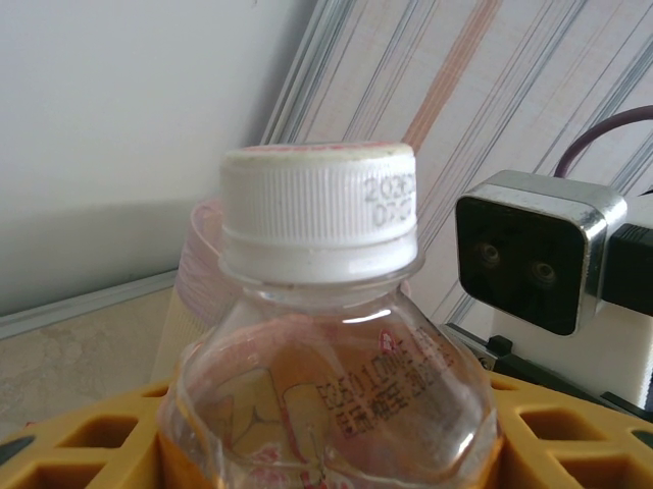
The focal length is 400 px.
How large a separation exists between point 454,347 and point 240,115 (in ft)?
2.570

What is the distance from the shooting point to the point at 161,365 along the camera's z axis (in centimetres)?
50.2

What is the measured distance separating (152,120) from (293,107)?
26.5cm

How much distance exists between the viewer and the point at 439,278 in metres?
0.700

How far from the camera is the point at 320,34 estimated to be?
0.707m

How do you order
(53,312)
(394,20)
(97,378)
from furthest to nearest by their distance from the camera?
(394,20) > (53,312) > (97,378)

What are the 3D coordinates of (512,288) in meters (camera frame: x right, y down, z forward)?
(0.065, 0.016, 0.135)

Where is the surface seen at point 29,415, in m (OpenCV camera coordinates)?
(-0.351, 0.207, 0.471)

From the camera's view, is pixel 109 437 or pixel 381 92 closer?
pixel 109 437

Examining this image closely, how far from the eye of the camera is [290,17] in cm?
73.8

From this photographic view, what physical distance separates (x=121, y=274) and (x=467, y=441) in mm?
841

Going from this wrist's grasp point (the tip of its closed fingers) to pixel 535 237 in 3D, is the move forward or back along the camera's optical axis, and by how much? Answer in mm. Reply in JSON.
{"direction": "forward", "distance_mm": 25}

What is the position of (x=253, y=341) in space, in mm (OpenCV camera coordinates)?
(-12, 18, 71)

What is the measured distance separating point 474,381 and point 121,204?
727 mm

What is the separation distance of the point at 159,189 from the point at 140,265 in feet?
0.582

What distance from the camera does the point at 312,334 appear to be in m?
0.070

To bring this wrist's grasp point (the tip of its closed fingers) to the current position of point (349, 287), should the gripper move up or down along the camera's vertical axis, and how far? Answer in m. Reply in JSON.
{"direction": "up", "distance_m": 0.026}

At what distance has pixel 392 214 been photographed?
0.233ft

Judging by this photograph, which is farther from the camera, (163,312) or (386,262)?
(163,312)

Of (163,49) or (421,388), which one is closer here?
(421,388)

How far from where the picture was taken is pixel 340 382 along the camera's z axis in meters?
0.066

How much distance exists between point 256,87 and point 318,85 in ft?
0.411

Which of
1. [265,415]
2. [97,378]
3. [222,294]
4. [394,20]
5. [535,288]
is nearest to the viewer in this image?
[265,415]

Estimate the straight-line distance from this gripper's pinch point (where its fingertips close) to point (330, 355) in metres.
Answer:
0.029

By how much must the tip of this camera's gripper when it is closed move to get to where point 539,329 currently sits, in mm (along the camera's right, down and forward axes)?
(81, -1, 55)

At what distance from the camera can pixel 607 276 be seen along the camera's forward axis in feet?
0.371

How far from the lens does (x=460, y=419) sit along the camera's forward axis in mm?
66
